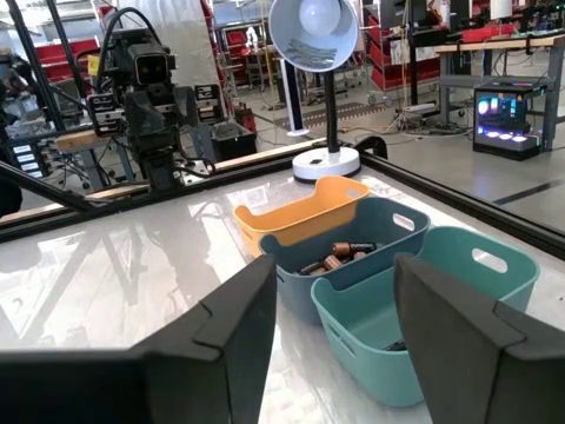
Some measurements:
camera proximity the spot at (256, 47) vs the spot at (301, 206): the spot at (301, 206)
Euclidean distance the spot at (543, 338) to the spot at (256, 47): 454.5 cm
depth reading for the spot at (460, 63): 357.1 cm
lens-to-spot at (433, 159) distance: 306.3 cm
